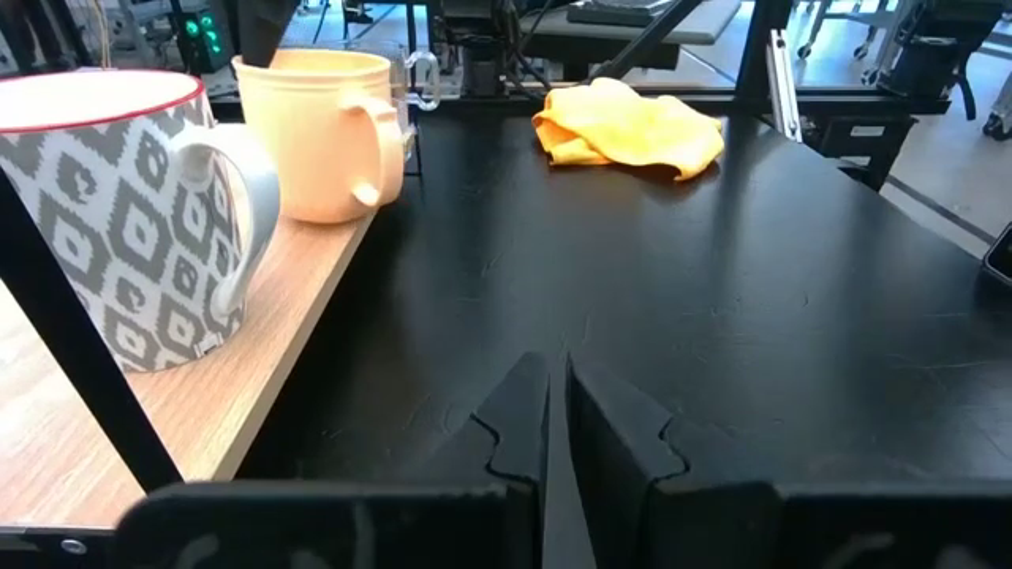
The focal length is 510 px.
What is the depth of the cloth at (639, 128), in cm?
55.1
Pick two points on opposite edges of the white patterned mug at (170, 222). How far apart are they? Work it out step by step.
Physical span ≈ 10.7 cm
Endpoints: (81, 72), (235, 331)
Span in the image = √((235 − 81)² + (331 − 72)²) = 301 px
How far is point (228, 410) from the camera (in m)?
0.167
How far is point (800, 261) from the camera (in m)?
0.381
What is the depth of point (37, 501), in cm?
14.1
